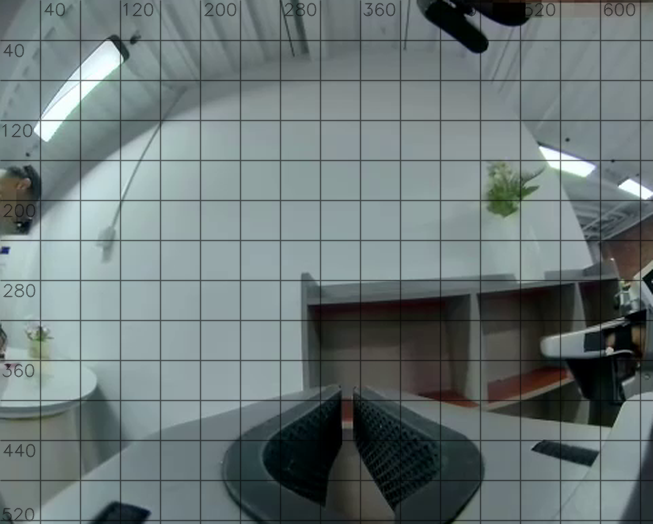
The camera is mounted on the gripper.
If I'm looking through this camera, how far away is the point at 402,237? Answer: 51.8cm.
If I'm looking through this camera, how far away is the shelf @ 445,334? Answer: 41.7cm.
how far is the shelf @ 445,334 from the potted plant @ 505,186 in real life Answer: 38.1cm.
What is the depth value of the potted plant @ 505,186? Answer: 37.4cm.
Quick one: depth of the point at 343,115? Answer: 72.5cm.
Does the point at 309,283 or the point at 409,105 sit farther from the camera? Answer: The point at 409,105.
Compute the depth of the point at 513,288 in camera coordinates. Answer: 30.5cm.
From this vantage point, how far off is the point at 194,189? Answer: 69.2cm.
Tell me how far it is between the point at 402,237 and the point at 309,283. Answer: 28.3cm.
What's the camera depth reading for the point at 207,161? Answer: 73.9cm.
